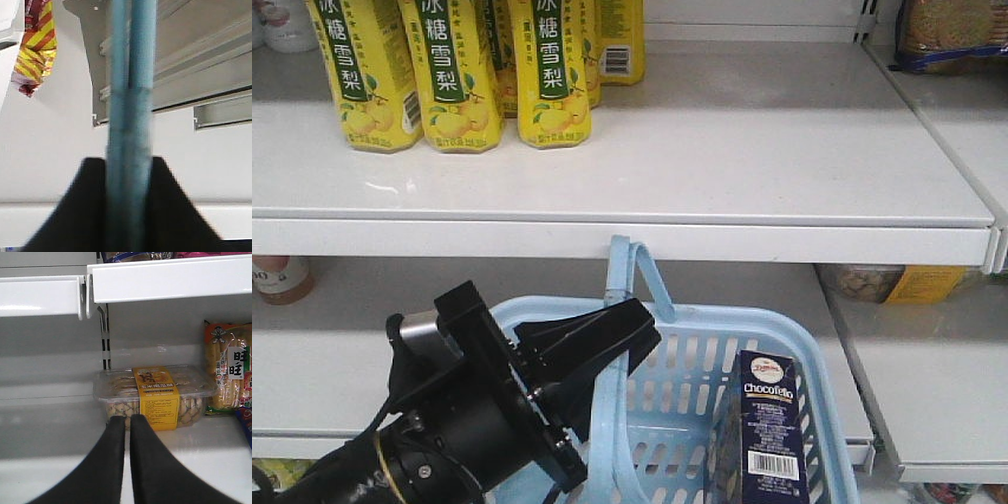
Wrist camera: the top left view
[request] What depth does the camera see the spot at (x=242, y=185) at? A rough figure will do. Say it as you would aloud.
[reply] One hundred fifty-six centimetres
[request] which one is more distant the spot at (x=83, y=126) or the handle at (x=134, y=30)
[reply] The spot at (x=83, y=126)
[request] Report the depth value at the spot at (x=232, y=226). A rough figure will do. Say it as you would aloud.
[reply] One hundred fifty-six centimetres
[request] camera to the spot at (x=54, y=198) distance pls
A rough figure will do. Say it as you would aloud.
[reply] One hundred forty centimetres
[request] Compute the depth of the spot at (x=17, y=221) in camera coordinates. A rough figure will do. Say it as you would aloud.
[reply] One hundred thirty-seven centimetres
[request] Checking: how far is the spot at (x=215, y=171) from my camera right now? A rough figure will do. Say it as you would aloud.
[reply] One hundred fifty-three centimetres
[request] Could you tell me how far apart the spot at (x=54, y=198) and the handle at (x=134, y=30) really are? A rough figure will do. Say it as you would aloud.
[reply] One hundred thirty-three centimetres
[request] What's the range from the camera to the spot at (x=36, y=122)? A rough figure will do. Say it as you would aloud.
[reply] One hundred thirty-nine centimetres
